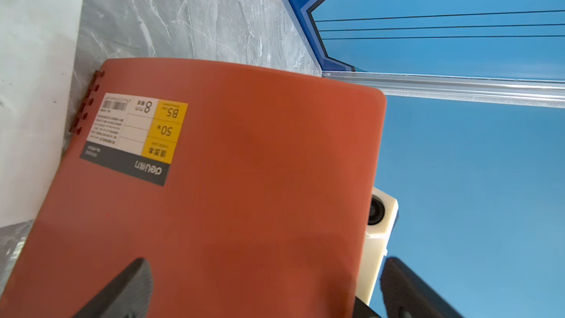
Query: From where the fingers are now, what move reaches the small frosted notebook at column 215, row 174? Give all three directions. Use cm.
Result: Left 2.6 cm, up 0.9 cm and forward 4.3 cm
